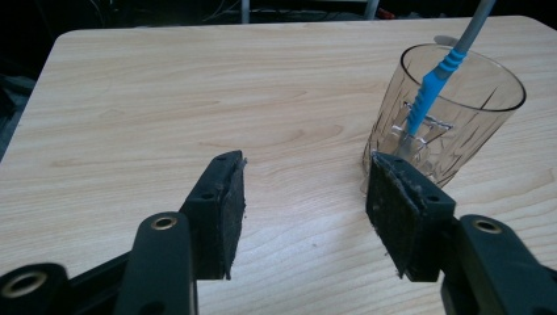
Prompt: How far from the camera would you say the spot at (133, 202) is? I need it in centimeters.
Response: 21 centimetres.

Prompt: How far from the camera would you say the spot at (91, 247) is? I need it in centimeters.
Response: 19 centimetres.

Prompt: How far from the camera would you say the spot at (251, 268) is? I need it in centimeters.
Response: 19 centimetres.

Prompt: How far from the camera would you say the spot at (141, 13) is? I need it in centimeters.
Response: 170 centimetres.

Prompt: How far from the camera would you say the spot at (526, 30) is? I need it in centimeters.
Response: 51 centimetres.

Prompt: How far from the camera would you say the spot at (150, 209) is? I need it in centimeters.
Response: 21 centimetres.

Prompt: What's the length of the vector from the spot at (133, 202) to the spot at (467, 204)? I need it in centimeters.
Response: 27 centimetres.

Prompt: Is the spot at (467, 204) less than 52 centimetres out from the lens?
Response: Yes.

